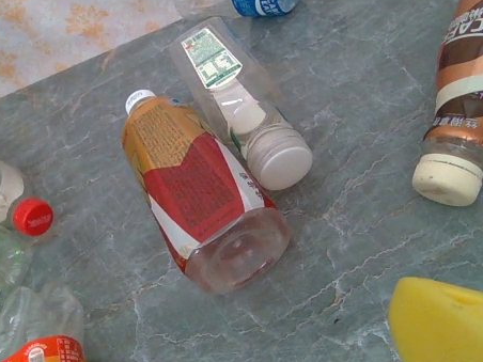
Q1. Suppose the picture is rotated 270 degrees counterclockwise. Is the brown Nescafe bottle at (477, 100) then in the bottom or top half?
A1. bottom

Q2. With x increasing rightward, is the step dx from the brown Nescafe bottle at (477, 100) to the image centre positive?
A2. no

